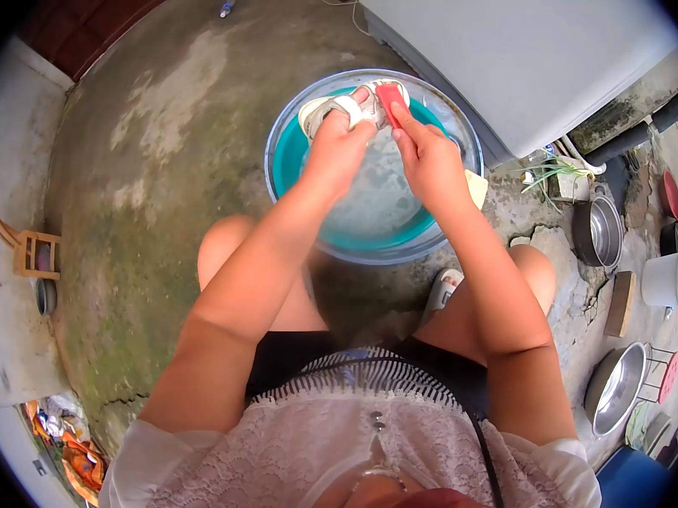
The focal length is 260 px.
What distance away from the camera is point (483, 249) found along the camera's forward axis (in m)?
0.261

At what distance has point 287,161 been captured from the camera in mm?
475

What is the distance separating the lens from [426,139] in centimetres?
26.4

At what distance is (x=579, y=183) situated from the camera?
2.288 ft

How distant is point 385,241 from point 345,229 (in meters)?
0.091

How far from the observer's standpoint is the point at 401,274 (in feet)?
2.608

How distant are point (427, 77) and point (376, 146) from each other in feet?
1.496

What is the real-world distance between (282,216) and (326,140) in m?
0.100

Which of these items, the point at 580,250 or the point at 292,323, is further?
the point at 580,250

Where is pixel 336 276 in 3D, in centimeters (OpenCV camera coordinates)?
(-0.7, 7.0, 79.9)

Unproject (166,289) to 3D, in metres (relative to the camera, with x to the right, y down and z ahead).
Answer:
(-0.664, 0.138, 0.838)

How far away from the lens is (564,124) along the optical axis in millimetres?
515

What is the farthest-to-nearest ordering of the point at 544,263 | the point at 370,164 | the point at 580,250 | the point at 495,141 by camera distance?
the point at 580,250, the point at 495,141, the point at 370,164, the point at 544,263

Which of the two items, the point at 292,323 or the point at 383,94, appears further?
the point at 292,323

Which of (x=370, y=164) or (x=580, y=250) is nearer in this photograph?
(x=370, y=164)

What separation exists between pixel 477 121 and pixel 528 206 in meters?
0.386

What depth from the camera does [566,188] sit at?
69.9 cm

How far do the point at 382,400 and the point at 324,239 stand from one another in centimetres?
36.6

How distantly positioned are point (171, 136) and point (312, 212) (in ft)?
3.512

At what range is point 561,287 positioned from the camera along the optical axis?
74.2 cm

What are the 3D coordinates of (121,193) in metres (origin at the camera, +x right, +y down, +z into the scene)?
(-1.061, -0.288, 0.910)

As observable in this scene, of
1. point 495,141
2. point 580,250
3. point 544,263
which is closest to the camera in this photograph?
point 544,263

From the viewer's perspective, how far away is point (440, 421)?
19.7 cm
